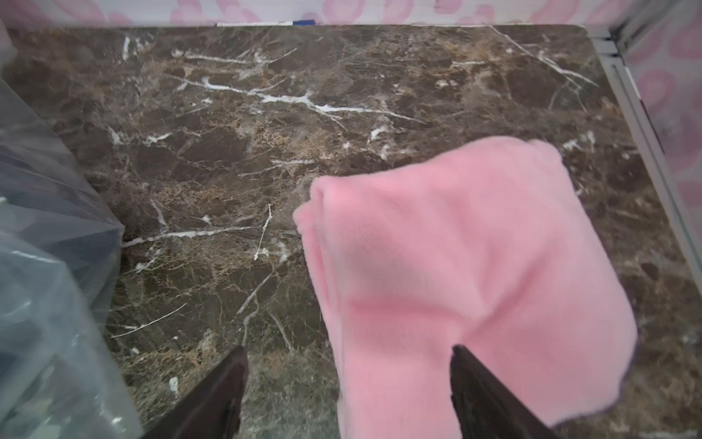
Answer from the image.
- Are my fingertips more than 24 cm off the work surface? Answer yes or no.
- No.
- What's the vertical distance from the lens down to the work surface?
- Approx. 23.6 cm.
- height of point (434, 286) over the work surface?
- Approx. 6.4 cm.
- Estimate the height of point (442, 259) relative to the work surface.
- Approx. 6.4 cm.
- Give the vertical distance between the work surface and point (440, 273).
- Approx. 6.5 cm.
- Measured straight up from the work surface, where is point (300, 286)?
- Approx. 0.0 cm.
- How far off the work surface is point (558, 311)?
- Approx. 5.3 cm.
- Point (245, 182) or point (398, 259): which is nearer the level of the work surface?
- Point (245, 182).
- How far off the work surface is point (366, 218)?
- Approx. 7.4 cm.
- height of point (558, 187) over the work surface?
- Approx. 5.2 cm.
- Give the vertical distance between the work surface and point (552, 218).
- Approx. 5.8 cm.
